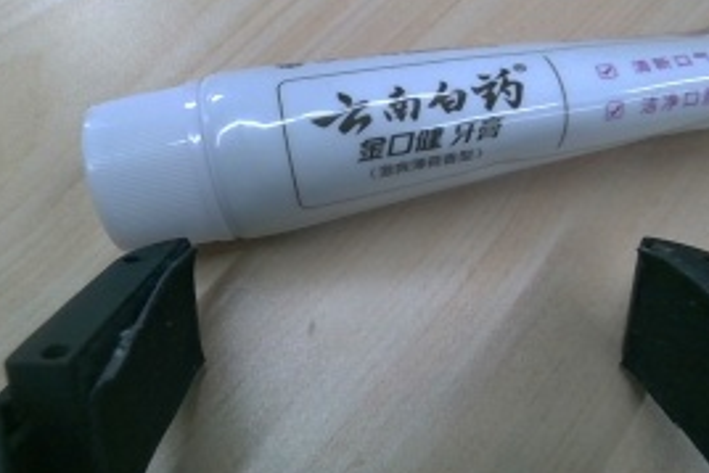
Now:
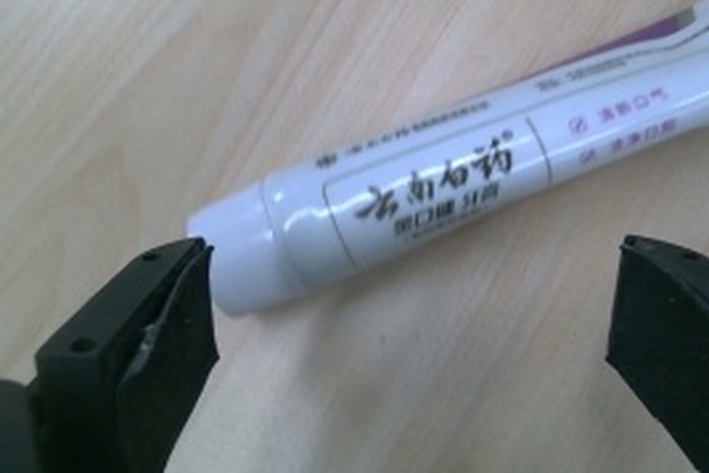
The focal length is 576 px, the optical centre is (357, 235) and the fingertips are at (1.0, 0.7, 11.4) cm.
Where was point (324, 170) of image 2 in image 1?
[284, 71]
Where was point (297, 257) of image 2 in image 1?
[227, 178]
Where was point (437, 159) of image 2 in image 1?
[430, 79]
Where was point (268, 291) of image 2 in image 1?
[178, 218]
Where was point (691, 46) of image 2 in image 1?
out of view
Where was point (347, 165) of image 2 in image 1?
[315, 70]
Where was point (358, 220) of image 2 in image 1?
[315, 129]
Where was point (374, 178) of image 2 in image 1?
[346, 85]
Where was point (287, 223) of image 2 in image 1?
[222, 130]
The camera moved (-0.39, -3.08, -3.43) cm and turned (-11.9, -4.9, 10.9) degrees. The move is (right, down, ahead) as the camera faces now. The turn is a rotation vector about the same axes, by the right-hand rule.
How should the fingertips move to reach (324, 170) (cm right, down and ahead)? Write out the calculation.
In image 1: (284, 71)
Lens distortion: small
Corrected for the turn = (284, 71) rotated by (11.9, 4.9, -10.9) degrees = (286, -52)
Parallax in y = -52 − 170 = -222 px
Pixels from centre = -52 − 235 = -287 px
Depth = (focal length × move down − pixels from centre × move ahead) ÷ parallax = (576 × (-3.08) − (-287) × (-3.43)) ÷ (-222) = (-1774.08 − 984.41) ÷ (-222) = -2758.49 ÷ (-222) = 12.4 cm
Right of the camera = (x − centre x) × depth ÷ focal length = (324 − 357) × 12.4 ÷ 576 = -0.7 cm
Down from the camera = (y − centre y) × depth ÷ focal length = (170 − 235) × 12.4 ÷ 576 = -1.4 cm
From the fingertips = (right, down, depth) − fingertips = (-0.7, -1.4, 12.4) − (1.0, 0.7, 11.4) = (-1.7, -2.1, 1.0) cm
Between the fingers? no
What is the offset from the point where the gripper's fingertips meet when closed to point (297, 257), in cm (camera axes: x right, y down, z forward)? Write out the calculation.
In image 1: (227, 178)
Lens distortion: small
Corrected for the turn = (227, 178) rotated by (11.9, 4.9, -10.9) degrees = (254, 78)
Parallax in y = 78 − 257 = -179 px
Pixels from centre = 78 − 235 = -157 px
Depth = (focal length × move down − pixels from centre × move ahead) ÷ parallax = (576 × (-3.08) − (-157) × (-3.43)) ÷ (-179) = (-1774.08 − 538.51) ÷ (-179) = -2312.59 ÷ (-179) = 12.9 cm
Right of the camera = (x − centre x) × depth ÷ focal length = (297 − 357) × 12.9 ÷ 576 = -1.3 cm
Down from the camera = (y − centre y) × depth ÷ focal length = (257 − 235) × 12.9 ÷ 576 = 0.5 cm
From the fingertips = (right, down, depth) − fingertips = (-1.3, 0.5, 12.9) − (1.0, 0.7, 11.4) = (-2.3, -0.2, 1.5) cm
Between the fingers? no
